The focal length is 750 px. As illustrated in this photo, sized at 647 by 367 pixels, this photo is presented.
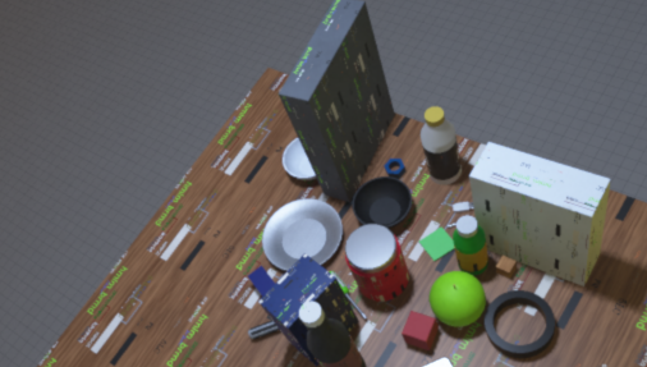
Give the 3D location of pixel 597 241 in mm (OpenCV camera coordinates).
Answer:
(395, 83, 1088)

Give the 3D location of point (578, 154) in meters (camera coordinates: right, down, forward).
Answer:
(0.776, -0.088, 2.314)

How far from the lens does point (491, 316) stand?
111.9cm

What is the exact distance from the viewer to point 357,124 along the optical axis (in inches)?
49.73

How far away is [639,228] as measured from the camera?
1165 mm

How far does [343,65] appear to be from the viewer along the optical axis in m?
1.161

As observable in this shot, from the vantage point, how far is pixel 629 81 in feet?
7.915

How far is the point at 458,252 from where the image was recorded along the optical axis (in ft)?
3.744

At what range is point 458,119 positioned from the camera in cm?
249.4

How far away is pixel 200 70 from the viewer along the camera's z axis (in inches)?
115.09

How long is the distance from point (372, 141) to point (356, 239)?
258mm

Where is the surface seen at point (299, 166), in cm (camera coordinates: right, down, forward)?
(-4.4, -3.1, 138.5)

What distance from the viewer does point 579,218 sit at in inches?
38.68

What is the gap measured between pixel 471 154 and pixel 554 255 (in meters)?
0.275

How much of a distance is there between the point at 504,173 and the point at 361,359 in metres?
0.346
